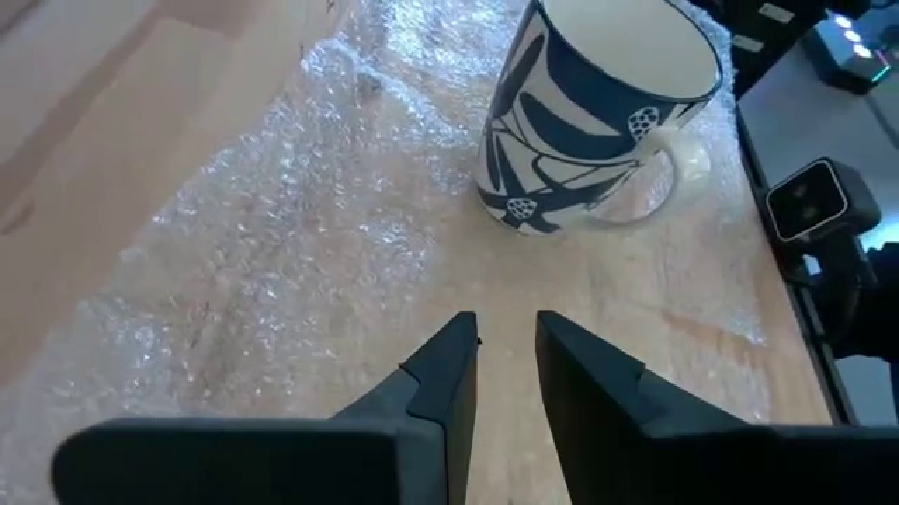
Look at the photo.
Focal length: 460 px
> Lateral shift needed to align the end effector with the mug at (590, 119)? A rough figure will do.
right 4 cm
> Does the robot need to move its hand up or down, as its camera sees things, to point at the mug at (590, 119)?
up
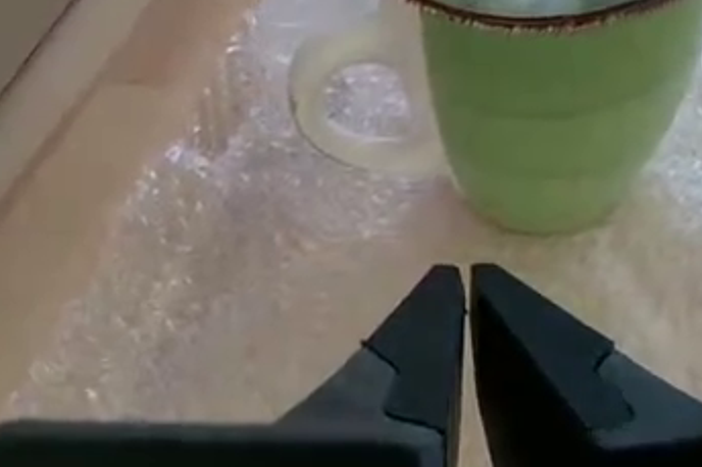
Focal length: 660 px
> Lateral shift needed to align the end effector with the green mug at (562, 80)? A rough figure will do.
right 3 cm
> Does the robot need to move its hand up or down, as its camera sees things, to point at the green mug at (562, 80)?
up
